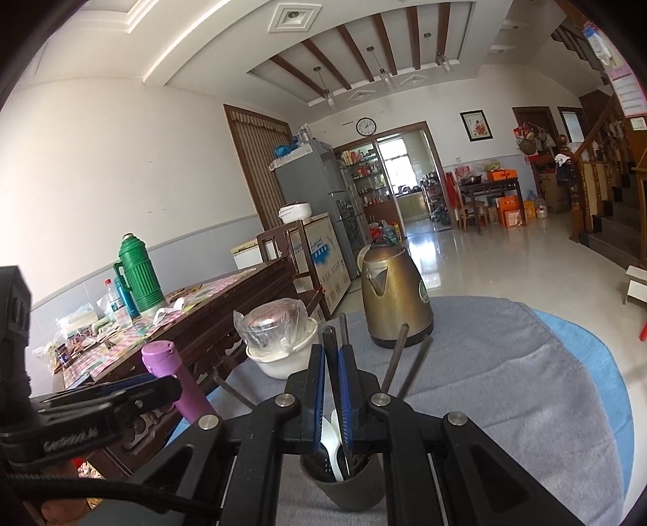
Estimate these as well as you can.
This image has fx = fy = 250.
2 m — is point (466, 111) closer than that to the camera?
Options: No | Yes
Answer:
No
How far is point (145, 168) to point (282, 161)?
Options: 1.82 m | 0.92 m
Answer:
1.82 m
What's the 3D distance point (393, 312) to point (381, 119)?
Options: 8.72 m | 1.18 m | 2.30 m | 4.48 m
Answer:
4.48 m
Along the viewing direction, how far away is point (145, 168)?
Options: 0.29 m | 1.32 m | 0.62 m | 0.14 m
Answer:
1.32 m
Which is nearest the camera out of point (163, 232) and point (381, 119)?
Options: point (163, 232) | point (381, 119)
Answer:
point (163, 232)
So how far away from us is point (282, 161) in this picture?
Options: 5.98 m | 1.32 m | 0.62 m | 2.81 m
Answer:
2.81 m
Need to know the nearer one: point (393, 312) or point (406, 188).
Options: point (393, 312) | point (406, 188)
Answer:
point (393, 312)
